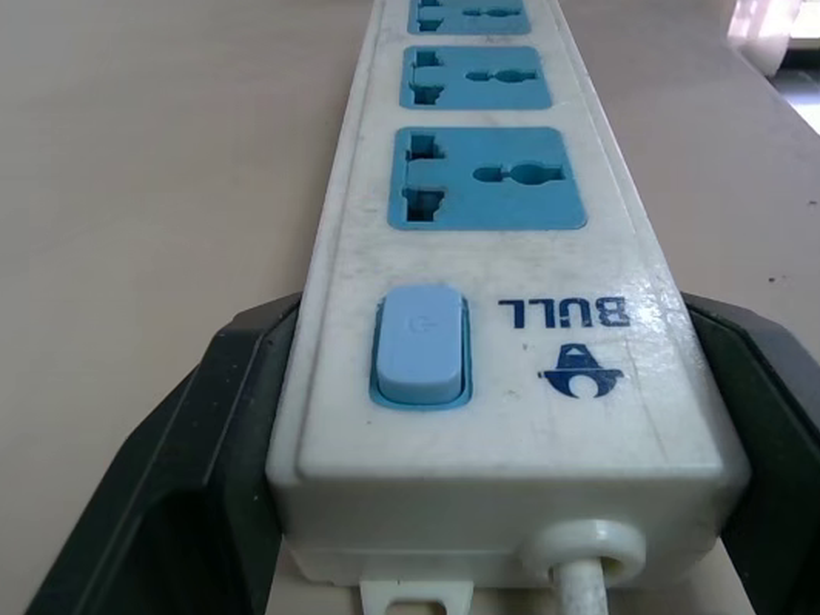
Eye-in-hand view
**Depth of the pale blue switch from the viewer? I need it in centimeters. Answer in a sentence.**
The range from the camera to the pale blue switch is 7.8 cm.

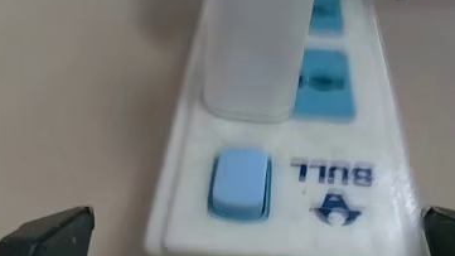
**Depth of the pale blue switch at column 240, row 183 from the viewer? I need it in centimeters. Answer in a sentence.**
The range from the camera to the pale blue switch at column 240, row 183 is 10.3 cm.

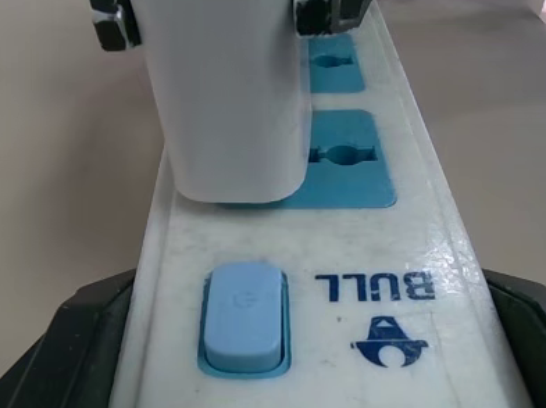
**Depth of the pale blue switch from the viewer? I need it in centimeters. Answer in a sentence.**
The range from the camera to the pale blue switch is 7.5 cm.

